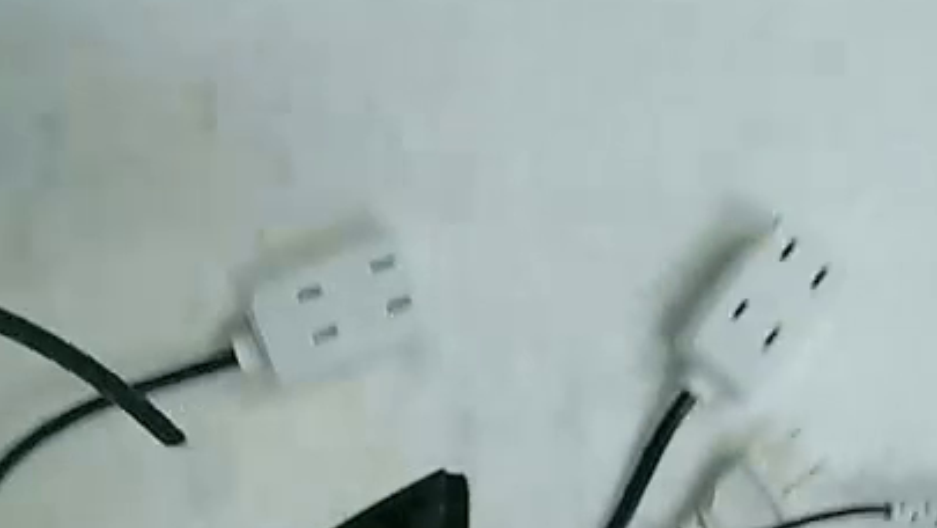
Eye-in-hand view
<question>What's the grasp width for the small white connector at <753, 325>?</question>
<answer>About 3.4 cm.</answer>
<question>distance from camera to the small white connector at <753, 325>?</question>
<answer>Looks like 31.2 cm.</answer>
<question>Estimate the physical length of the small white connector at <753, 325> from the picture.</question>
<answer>Maybe 5.7 cm.</answer>
